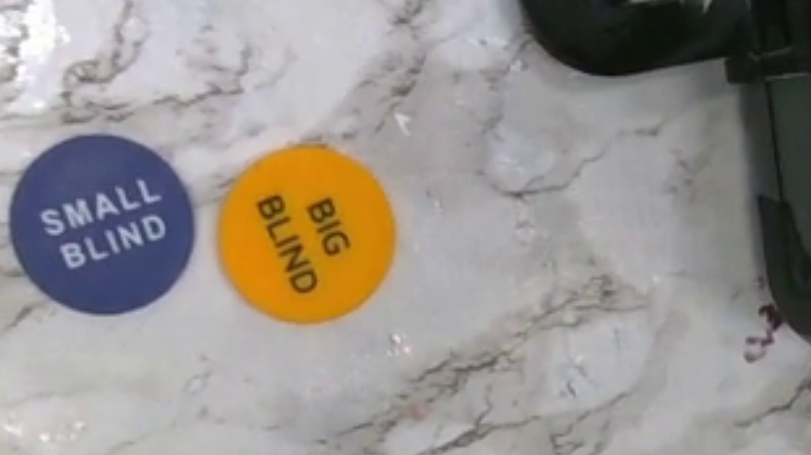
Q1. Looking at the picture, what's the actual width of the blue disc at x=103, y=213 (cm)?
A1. 4.8 centimetres.

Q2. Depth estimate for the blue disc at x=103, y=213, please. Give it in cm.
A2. 27.1 centimetres.

